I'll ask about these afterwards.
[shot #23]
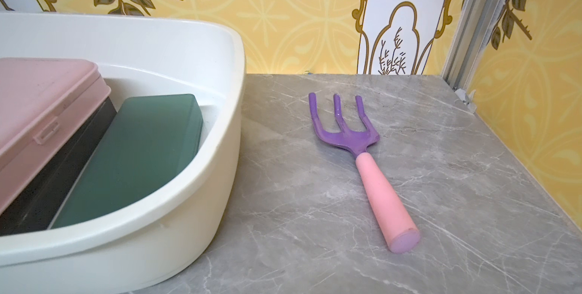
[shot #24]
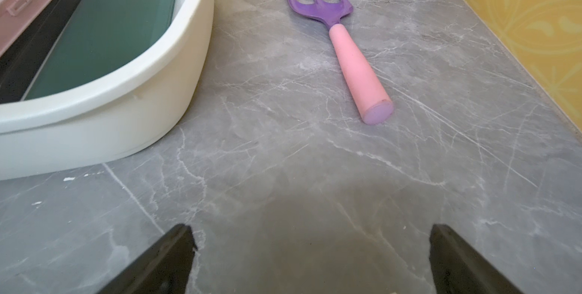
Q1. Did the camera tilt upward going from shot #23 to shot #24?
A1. no

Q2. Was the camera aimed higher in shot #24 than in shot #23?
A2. no

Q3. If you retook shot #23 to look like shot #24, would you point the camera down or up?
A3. down

